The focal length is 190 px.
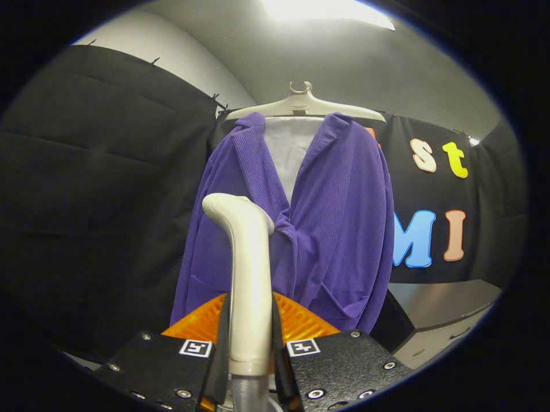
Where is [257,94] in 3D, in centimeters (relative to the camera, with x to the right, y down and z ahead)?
(-23.1, -226.3, 275.9)

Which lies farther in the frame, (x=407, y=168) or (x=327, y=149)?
(x=407, y=168)

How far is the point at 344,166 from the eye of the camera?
0.285 m

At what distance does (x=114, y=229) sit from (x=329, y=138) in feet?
2.559

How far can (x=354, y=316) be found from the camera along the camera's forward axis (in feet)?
0.702

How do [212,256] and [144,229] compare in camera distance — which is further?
[144,229]

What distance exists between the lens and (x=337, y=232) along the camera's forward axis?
0.258m

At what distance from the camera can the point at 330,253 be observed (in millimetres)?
249

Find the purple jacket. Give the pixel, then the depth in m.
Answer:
(336, 229), 0.259 m

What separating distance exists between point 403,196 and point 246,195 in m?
0.831

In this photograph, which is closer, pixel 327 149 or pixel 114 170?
pixel 327 149

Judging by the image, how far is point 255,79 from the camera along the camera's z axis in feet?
7.605

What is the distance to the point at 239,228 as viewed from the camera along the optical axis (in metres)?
0.149

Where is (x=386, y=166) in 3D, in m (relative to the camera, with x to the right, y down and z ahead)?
(0.207, -0.083, 0.296)

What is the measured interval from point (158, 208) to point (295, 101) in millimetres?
722

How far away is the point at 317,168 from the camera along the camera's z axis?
29.8 cm

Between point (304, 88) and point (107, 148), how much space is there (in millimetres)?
702

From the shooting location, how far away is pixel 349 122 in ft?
1.024
